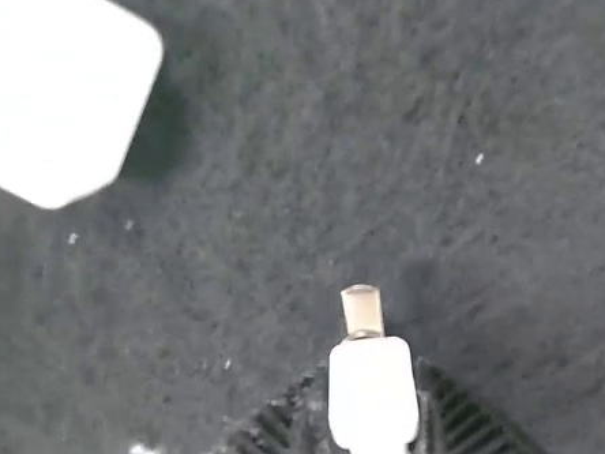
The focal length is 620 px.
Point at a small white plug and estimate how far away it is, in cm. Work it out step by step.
Position in the image: (369, 400)
Endpoints: (327, 410), (419, 410)
Span in the image = 419 - 327 = 92 px
True span ≈ 1.6 cm
Depth = focal length * true span / span in the image = 620 * 1.6 / 92 = 10.8 cm
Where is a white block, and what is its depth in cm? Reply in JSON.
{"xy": [48, 93], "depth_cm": 8.8}
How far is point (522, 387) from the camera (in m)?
0.132
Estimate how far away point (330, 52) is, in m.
0.104
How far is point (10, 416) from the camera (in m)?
0.134
